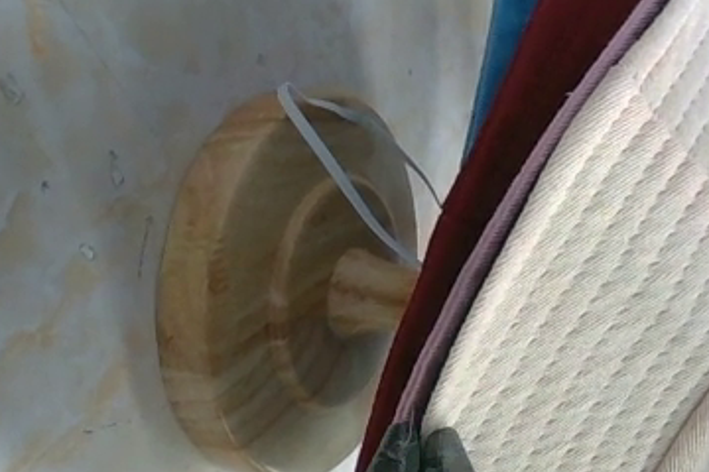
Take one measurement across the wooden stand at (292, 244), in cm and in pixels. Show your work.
Real size ≈ 14.5 cm
Opposite edges: (220, 463), (342, 97)
Size in the image = √((342 - 220)² + (463 - 97)²) = 386 px
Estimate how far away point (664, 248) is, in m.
0.173
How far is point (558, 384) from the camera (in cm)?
16.8
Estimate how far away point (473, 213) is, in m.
0.158
